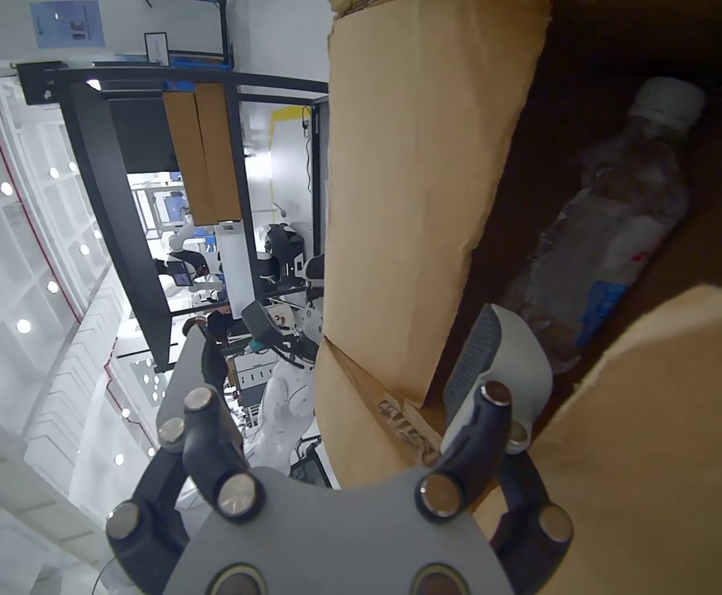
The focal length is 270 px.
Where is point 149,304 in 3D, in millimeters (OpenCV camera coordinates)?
(-672, 19, 887)

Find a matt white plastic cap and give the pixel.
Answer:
[669, 102]

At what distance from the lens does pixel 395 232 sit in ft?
0.518

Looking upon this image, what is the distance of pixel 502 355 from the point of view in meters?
0.078

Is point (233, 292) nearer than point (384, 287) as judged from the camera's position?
No

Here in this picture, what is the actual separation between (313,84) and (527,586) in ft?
2.803

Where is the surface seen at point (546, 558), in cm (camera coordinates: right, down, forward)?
(4.4, 5.8, 5.6)

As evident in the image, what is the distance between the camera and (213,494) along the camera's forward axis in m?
0.059

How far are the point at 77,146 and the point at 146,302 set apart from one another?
48.9cm

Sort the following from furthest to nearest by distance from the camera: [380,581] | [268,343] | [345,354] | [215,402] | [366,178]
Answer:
[268,343]
[345,354]
[366,178]
[215,402]
[380,581]

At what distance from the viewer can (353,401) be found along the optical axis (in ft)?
0.717

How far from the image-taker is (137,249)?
2.645ft

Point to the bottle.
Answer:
(608, 242)

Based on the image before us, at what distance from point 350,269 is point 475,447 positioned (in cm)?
15.0

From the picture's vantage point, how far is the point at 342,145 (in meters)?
0.167

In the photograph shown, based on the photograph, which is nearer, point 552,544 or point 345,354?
point 552,544

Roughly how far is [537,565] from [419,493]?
35 mm

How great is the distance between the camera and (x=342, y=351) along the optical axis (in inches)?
9.66

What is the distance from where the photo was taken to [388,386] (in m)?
0.211
